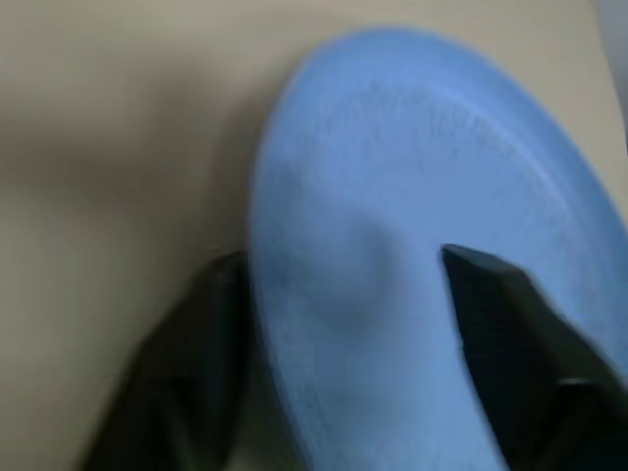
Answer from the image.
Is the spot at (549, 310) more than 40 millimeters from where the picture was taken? Yes
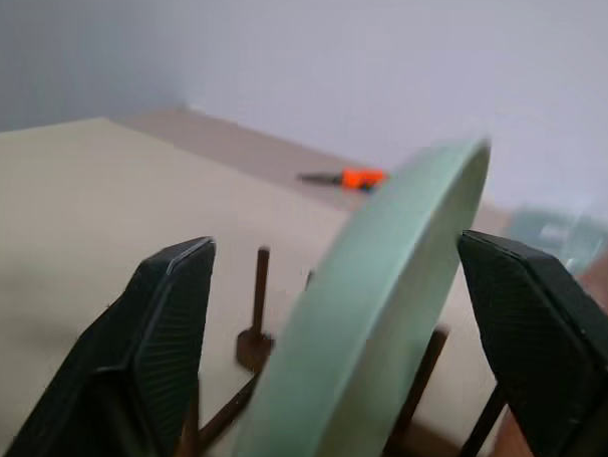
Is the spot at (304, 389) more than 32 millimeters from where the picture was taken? Yes
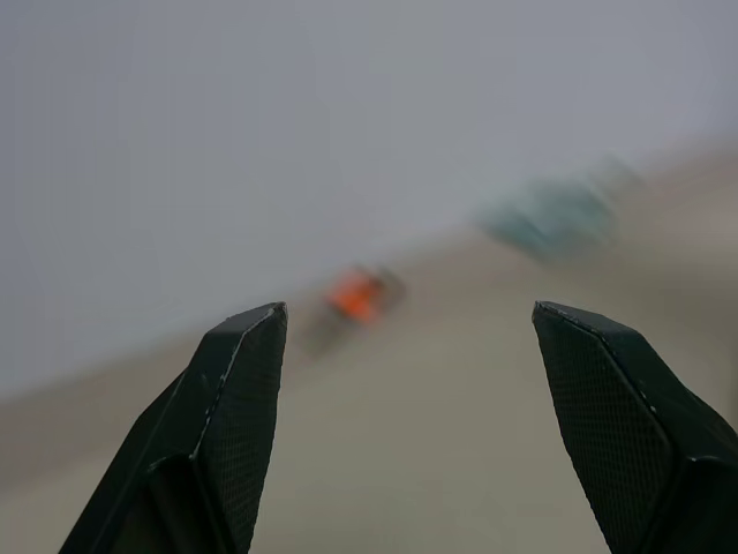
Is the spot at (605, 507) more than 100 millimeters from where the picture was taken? No
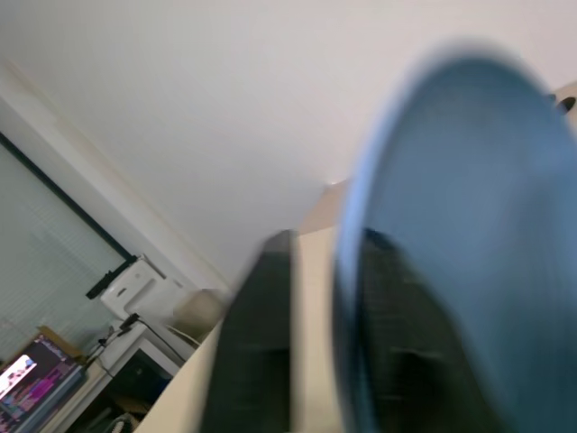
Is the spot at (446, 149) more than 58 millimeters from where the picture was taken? Yes
